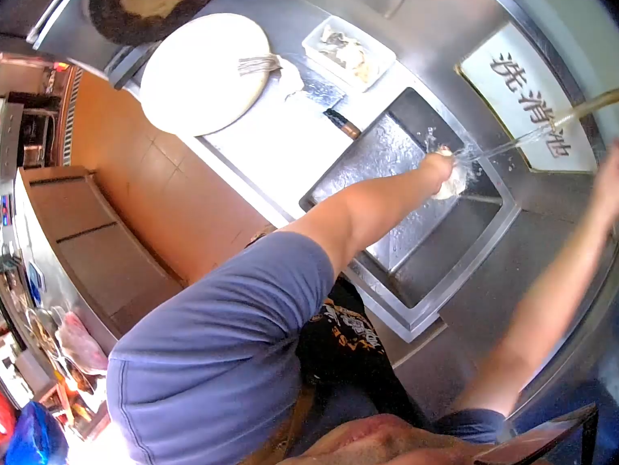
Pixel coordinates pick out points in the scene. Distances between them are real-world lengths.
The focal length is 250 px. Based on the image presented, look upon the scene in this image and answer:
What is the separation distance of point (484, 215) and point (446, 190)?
31.2 centimetres

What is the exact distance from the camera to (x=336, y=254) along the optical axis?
27.1 cm

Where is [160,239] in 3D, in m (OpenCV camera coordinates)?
(-1.029, 0.044, 1.498)

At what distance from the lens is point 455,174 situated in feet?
1.66

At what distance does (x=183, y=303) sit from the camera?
15.1 centimetres

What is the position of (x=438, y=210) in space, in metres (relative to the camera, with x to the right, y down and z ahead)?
(0.491, -0.085, 0.849)

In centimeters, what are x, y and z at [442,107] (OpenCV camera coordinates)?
(36.3, -33.7, 54.1)

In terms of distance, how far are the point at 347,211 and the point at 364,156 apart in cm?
60.3

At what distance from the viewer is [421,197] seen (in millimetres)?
404

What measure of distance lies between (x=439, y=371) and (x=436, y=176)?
55.1 cm

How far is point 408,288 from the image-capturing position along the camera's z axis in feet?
2.49

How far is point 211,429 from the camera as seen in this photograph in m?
0.11

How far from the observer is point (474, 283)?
1.936 feet

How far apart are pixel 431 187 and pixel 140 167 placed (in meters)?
1.62

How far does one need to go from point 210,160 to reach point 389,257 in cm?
70.1

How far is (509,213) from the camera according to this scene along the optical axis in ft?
1.86

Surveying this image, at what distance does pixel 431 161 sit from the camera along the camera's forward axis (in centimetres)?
43.1

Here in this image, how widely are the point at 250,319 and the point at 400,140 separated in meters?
0.85
